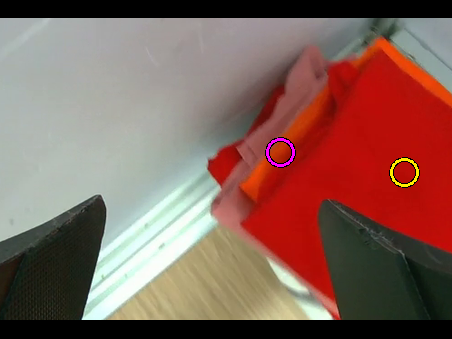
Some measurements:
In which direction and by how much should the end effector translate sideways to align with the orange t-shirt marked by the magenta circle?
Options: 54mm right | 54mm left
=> 54mm right
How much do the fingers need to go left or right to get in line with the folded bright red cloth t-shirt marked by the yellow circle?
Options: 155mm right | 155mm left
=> 155mm right
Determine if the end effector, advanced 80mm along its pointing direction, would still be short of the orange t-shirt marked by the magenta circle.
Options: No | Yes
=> Yes
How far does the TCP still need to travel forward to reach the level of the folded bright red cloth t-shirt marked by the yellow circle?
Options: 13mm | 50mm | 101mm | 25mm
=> 101mm
